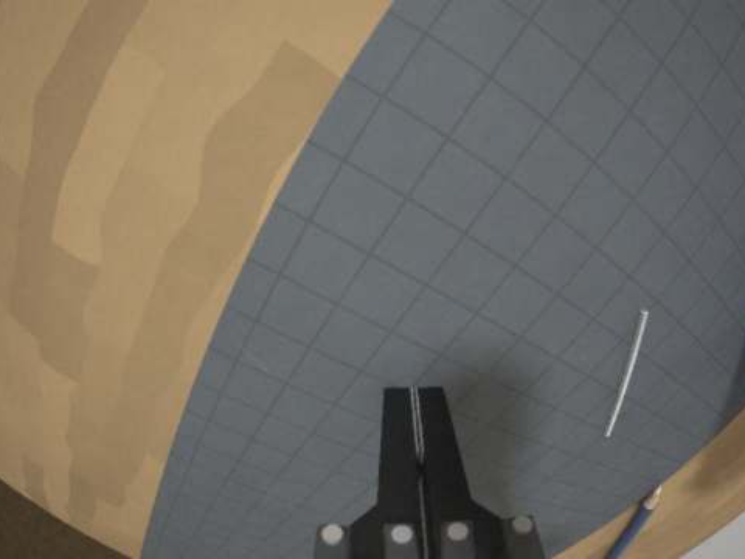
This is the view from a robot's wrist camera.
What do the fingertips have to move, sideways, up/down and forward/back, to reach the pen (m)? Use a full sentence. To land the fingertips on the pen, translate the gripper 0.144 m to the right, 0.126 m down and 0.001 m forward.
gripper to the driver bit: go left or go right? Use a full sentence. Relative to the end effector, the driver bit falls on the right.
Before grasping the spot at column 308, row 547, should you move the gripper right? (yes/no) no
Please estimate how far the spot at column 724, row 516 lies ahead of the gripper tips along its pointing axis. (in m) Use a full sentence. Only counting the approach direction, the spot at column 724, row 516 is forward of the fingertip plane by 0.014 m.
